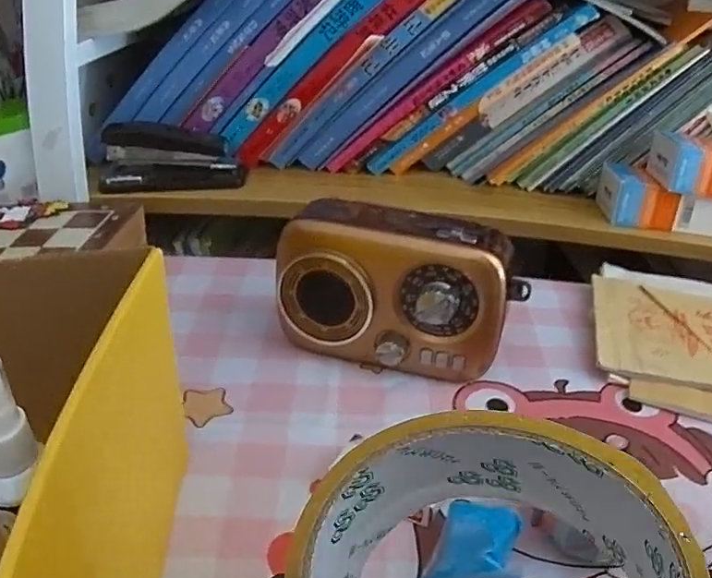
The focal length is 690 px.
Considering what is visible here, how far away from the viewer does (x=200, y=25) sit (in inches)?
22.05

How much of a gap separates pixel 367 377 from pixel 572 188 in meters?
0.298

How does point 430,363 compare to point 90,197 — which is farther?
point 90,197

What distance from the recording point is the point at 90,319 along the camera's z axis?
0.310 m

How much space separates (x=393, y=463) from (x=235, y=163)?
19.37 inches

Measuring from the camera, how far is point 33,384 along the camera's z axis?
0.328 metres

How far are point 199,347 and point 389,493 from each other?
0.328 meters

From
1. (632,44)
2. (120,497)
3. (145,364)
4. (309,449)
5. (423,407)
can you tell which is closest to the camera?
(120,497)

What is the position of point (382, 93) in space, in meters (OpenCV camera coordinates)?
(0.018, -0.167, 0.575)

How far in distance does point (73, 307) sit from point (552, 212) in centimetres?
39.9

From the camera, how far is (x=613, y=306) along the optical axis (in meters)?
0.482

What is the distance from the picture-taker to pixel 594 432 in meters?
0.375

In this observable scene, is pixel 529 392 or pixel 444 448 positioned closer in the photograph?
pixel 444 448

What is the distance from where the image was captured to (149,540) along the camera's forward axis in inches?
10.71

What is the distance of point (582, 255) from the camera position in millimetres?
557

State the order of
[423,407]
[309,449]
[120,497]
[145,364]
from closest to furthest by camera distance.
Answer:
[120,497] < [145,364] < [309,449] < [423,407]

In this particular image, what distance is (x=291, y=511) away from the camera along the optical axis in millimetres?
319

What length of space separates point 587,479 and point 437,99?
49.2 centimetres

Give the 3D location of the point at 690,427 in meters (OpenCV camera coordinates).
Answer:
(0.203, 0.081, 0.379)

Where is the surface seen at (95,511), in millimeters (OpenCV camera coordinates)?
(-90, 69, 212)

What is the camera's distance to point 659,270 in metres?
0.557

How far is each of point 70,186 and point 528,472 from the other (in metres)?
0.509

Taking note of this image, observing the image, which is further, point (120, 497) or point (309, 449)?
point (309, 449)
